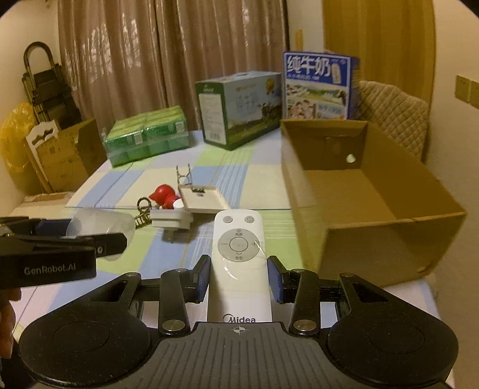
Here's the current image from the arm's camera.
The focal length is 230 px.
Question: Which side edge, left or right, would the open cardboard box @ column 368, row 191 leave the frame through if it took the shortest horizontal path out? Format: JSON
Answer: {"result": "right"}

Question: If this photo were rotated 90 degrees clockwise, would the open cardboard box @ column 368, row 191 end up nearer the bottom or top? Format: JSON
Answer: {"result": "bottom"}

